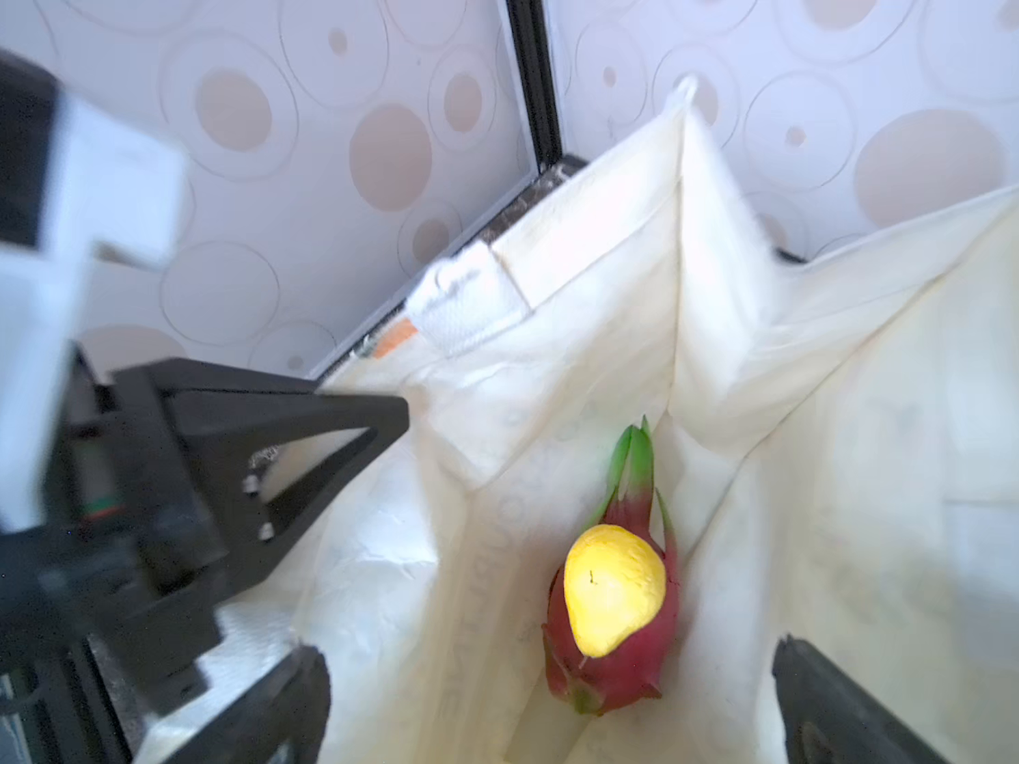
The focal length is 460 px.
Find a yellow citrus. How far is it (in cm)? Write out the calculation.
Location: (612, 589)
Opposite edges: (568, 614), (653, 549)
Span in the image = sqrt((653 - 568)**2 + (614 - 549)**2) = 107 px
True span ~ 5.6 cm
Depth = focal length * true span / span in the image = 460 * 5.6 / 107 = 24.1 cm
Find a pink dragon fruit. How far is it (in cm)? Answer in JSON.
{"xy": [622, 667], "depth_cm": 26.0}
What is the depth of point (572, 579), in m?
0.246
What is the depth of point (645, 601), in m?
0.234
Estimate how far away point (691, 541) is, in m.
0.357
